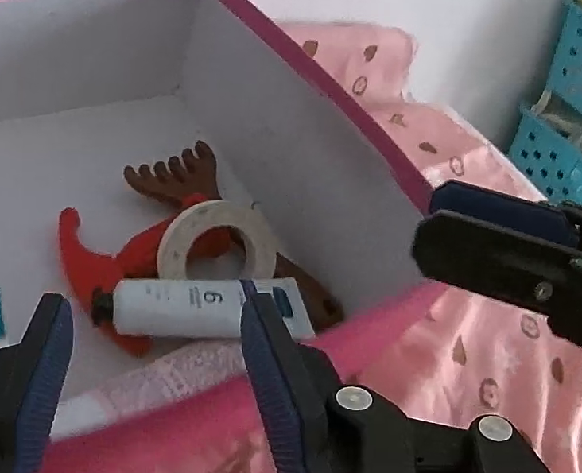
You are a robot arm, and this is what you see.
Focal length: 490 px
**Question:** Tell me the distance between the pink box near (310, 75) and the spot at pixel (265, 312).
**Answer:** 16.2cm

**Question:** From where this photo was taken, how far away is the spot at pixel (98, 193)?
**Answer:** 26.6cm

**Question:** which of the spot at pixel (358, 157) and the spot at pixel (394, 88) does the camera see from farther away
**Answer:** the spot at pixel (394, 88)

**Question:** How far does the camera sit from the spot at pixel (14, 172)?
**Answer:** 25.4cm

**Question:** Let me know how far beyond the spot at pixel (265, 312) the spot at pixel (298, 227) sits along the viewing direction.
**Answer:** 16.2cm

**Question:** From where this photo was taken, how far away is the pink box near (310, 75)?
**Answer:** 24.0cm

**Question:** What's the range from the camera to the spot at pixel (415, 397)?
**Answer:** 25.1cm

